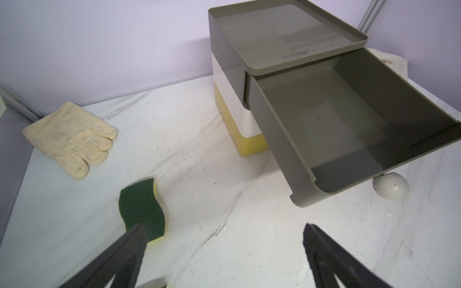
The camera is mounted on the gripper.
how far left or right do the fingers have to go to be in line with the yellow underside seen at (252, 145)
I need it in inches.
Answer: right by 2.2 in
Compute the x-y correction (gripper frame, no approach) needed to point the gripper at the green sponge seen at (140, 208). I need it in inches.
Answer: left by 6.4 in, down by 6.1 in
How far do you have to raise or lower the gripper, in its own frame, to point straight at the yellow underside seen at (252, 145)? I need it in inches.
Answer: down by 3.1 in
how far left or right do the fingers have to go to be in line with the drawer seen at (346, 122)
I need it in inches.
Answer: right by 7.3 in
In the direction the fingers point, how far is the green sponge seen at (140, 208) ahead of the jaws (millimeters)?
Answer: 157 mm
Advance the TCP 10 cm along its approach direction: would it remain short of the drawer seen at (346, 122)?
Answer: yes
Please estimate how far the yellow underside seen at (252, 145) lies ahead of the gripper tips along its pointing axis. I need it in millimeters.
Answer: 247 mm
